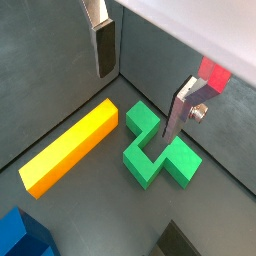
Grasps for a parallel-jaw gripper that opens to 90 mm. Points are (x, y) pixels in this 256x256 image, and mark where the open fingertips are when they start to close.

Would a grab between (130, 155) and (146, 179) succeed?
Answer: No

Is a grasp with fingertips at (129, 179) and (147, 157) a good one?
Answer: Yes

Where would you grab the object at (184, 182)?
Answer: [[122, 177], [151, 157]]

